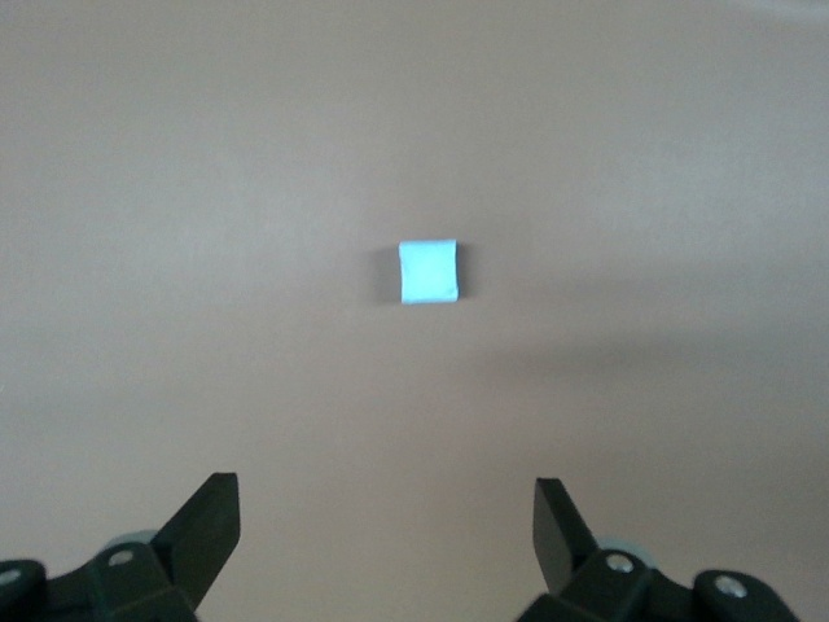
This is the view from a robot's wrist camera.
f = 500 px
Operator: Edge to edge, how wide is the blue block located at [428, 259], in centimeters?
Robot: Best guess: 5.6 cm.
